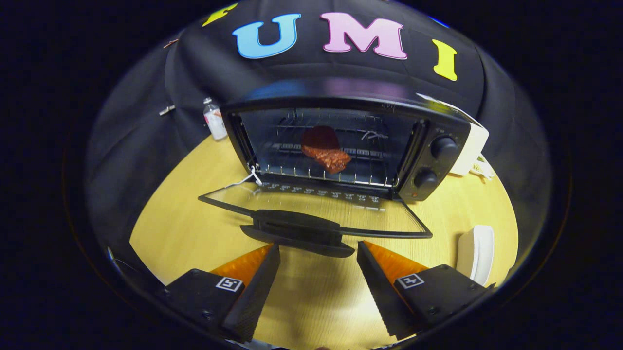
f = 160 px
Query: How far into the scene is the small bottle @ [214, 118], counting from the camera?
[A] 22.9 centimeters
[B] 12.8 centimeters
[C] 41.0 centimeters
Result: C
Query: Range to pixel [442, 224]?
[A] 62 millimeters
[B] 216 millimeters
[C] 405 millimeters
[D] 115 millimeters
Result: B
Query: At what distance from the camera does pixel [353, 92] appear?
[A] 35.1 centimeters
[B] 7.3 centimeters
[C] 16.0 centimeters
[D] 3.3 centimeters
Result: C
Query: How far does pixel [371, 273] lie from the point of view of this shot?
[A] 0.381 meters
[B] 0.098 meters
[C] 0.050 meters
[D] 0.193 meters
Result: B
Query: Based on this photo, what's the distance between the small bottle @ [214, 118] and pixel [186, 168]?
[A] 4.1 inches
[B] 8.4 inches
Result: B
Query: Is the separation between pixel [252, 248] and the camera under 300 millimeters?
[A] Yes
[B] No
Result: A
